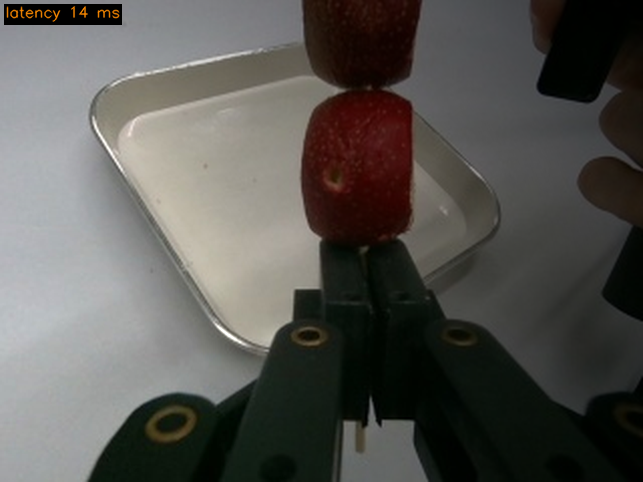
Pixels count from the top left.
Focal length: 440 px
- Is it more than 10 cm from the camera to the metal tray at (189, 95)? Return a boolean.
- True
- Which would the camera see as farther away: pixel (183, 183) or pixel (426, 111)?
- Pixel (426, 111).
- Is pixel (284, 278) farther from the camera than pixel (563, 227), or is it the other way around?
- Pixel (563, 227).
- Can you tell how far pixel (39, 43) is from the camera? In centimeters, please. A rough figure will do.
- Around 22 cm.
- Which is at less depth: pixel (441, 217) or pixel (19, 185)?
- Pixel (19, 185).
